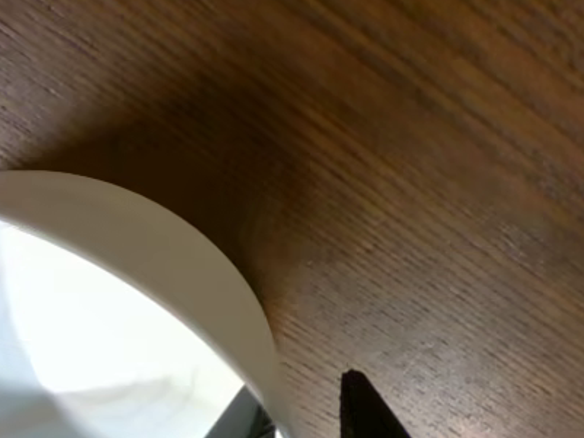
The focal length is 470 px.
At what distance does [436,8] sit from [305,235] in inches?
2.15

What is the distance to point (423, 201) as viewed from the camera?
105 millimetres

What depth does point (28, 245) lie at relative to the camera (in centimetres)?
11.3

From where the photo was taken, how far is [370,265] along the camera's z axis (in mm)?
112

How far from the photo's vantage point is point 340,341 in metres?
0.12

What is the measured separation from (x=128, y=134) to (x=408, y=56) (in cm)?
6.2

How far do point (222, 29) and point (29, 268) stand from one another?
0.07 m

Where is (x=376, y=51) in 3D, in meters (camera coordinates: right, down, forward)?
(0.017, -0.034, 0.095)

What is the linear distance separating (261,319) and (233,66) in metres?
0.06

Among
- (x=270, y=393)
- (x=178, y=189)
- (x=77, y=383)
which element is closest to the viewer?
(x=270, y=393)

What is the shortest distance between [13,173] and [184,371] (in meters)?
0.06

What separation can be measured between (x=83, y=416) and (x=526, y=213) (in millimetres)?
130

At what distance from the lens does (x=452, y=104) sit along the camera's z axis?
9.8cm

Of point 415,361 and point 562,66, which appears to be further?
point 415,361

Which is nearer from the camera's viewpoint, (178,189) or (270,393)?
(270,393)

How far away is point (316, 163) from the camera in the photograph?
0.342ft

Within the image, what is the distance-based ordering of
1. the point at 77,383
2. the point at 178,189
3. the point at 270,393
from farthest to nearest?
the point at 77,383, the point at 178,189, the point at 270,393

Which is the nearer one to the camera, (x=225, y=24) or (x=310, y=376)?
(x=225, y=24)

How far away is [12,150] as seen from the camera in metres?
0.11

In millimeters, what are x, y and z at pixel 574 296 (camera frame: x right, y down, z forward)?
(68, 19, 111)

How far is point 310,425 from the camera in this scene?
0.429 feet

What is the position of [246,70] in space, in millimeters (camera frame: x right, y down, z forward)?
(-9, -31, 99)

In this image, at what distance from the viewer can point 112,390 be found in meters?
0.13
